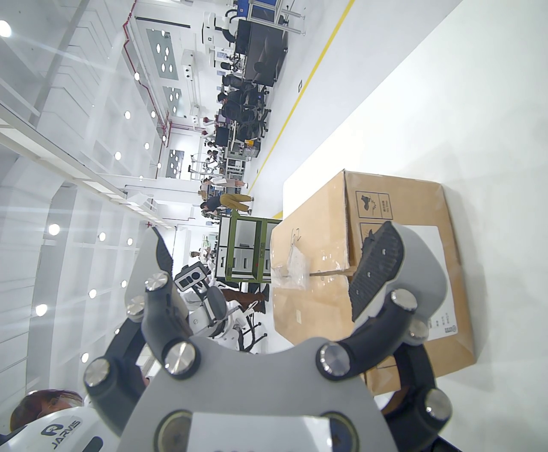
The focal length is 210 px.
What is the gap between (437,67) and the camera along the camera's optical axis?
27.6 cm

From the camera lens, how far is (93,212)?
487.4cm

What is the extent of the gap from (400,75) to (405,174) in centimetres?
18.3

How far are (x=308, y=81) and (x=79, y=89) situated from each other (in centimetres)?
445.9

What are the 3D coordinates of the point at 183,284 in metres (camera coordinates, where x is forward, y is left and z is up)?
(0.424, 0.174, -0.138)

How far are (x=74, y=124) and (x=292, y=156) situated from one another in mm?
4389

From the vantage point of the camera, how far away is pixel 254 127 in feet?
14.558

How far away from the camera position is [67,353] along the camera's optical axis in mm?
3984

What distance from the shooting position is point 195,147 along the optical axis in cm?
594.8

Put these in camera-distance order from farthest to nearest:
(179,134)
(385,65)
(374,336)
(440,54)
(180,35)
(179,134) → (180,35) → (385,65) → (440,54) → (374,336)

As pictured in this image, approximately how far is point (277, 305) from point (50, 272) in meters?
5.720

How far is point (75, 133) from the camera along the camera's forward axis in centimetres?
385.7

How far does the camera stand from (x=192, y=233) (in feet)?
20.733

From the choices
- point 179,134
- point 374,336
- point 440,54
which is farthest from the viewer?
point 179,134

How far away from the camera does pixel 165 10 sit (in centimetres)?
414.1

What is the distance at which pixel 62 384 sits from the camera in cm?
367.5

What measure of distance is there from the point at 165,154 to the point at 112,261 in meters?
3.345

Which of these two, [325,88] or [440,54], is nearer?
[440,54]

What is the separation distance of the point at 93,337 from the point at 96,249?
2.092 metres

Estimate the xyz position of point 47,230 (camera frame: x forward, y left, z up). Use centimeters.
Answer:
(396.1, 454.9, -23.5)

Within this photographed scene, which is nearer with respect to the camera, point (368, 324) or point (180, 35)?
point (368, 324)

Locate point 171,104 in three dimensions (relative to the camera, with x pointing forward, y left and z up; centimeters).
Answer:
(583.9, 279.4, 334.7)

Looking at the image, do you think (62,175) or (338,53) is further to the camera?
(62,175)
